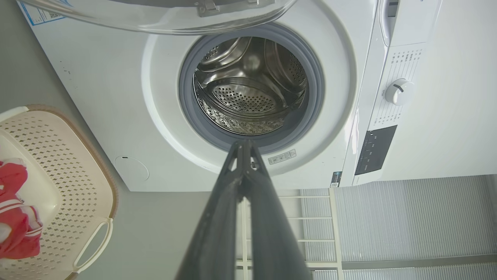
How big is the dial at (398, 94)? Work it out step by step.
True size ≈ 5.5 cm
Endpoints: (394, 104), (406, 80)
Size in the image = √((406 - 394)² + (104 - 80)²) = 27 px
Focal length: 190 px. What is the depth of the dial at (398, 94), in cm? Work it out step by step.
Depth = focal length × true size / size in the image = 190 × 5.5 / 27 = 38.7 cm
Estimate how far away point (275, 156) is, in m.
0.553
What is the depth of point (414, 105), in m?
0.456
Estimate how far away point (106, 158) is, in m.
0.612
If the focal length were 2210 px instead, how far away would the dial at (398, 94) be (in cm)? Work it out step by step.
Depth = focal length × true size / size in the image = 2210 × 5.5 / 27 = 450.2 cm
